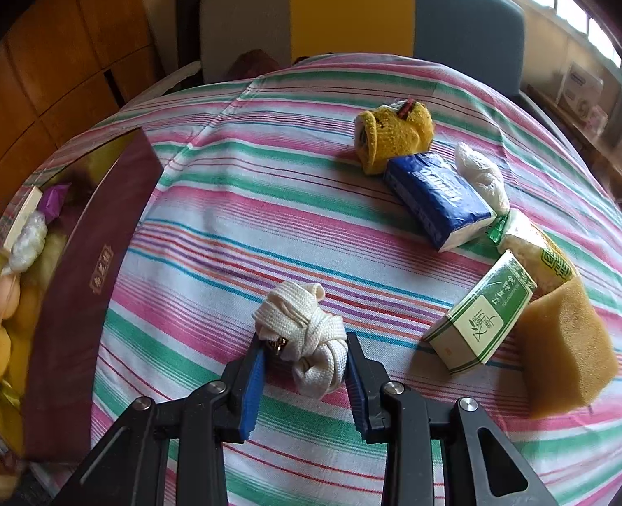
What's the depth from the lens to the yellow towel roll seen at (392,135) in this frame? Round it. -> It's 18 cm away.
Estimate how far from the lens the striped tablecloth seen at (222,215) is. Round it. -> Estimated at 18 cm.
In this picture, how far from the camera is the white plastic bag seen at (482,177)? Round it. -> 16 cm.
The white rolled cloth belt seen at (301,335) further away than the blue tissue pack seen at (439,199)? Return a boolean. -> False
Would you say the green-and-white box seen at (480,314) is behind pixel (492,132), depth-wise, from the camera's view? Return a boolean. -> False
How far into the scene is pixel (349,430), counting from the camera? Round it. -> Its depth is about 10 cm.
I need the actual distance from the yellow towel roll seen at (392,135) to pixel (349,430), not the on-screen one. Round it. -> approx 20 cm
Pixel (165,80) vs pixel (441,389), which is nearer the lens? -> Pixel (441,389) sits closer.
